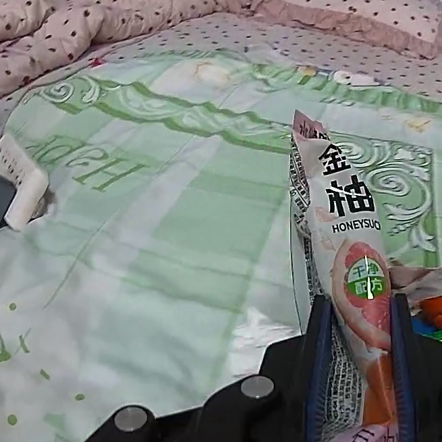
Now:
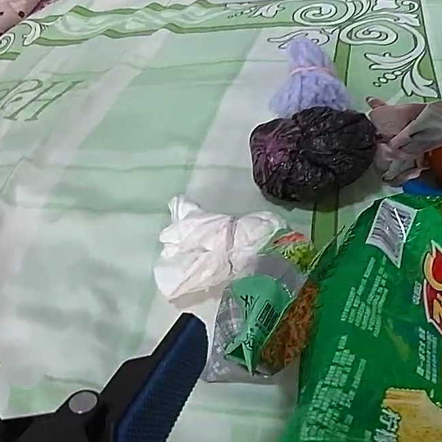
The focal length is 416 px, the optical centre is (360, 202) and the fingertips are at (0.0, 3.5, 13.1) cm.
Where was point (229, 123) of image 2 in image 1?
[278, 246]
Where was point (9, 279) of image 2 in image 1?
[89, 331]
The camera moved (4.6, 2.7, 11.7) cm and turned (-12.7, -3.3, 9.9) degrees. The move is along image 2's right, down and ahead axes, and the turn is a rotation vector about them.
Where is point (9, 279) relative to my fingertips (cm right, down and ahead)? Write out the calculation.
Same point in image 1: (89, 331)
Lens distortion: too large to triangulate
Depth: about 20.7 cm
Right of the camera: about -24.4 cm
Down from the camera: about 5.4 cm
From the fingertips = (right, down, depth) - fingertips = (-24.4, 5.4, 20.7) - (0.0, 3.5, 13.1) = (-24.4, 1.9, 7.6) cm
Is that point where the fingertips would close? no
